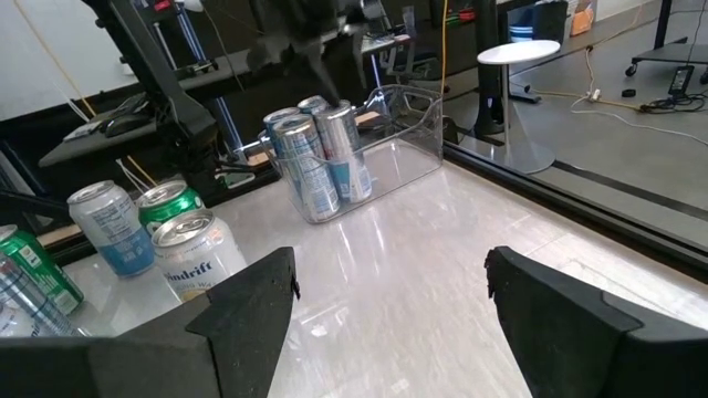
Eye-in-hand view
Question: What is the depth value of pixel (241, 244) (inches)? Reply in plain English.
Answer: The depth of pixel (241, 244) is 19.5 in.

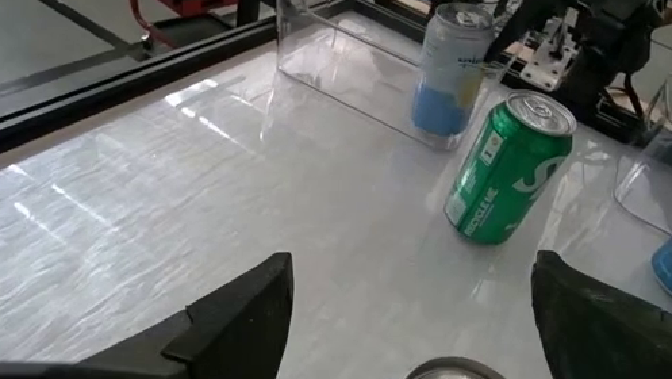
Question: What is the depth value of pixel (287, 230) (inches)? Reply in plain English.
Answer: The depth of pixel (287, 230) is 13.9 in.

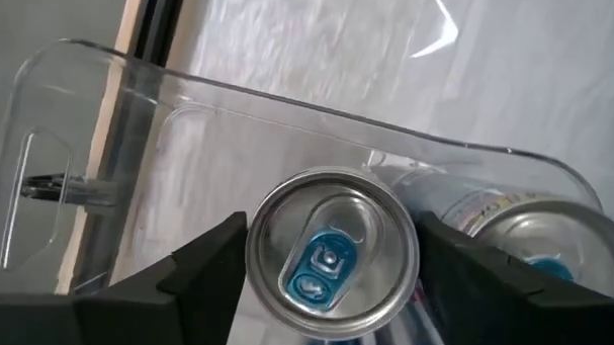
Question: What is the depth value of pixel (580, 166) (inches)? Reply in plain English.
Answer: The depth of pixel (580, 166) is 8.8 in.

